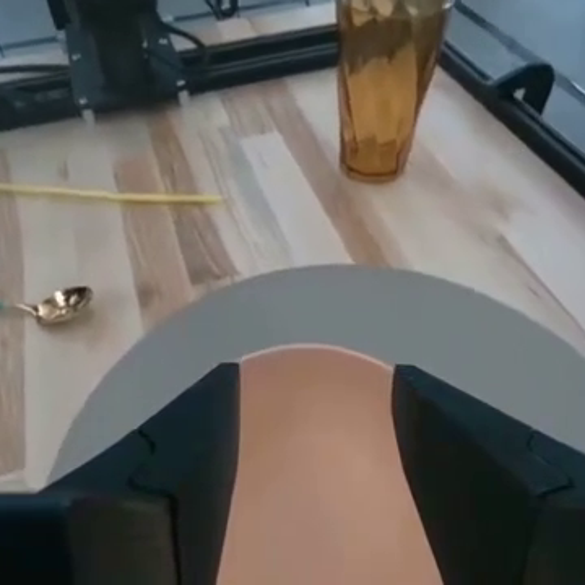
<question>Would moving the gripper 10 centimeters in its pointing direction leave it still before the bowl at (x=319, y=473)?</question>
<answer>Yes.</answer>
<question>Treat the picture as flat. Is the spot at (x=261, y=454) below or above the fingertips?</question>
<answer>Below.</answer>
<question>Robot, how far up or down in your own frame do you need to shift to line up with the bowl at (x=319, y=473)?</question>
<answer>Down: 15.8 centimeters.</answer>
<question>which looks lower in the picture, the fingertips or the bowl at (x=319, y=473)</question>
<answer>The bowl at (x=319, y=473).</answer>
